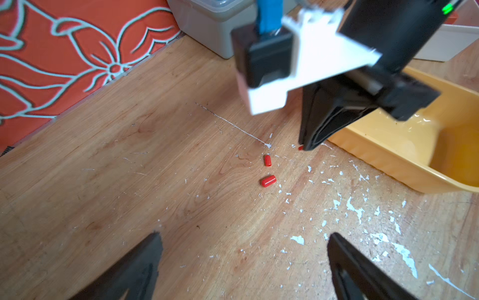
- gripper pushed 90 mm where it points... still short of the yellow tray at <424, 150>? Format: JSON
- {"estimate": true}
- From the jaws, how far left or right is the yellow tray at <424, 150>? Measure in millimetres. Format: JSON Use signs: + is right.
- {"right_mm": 306}
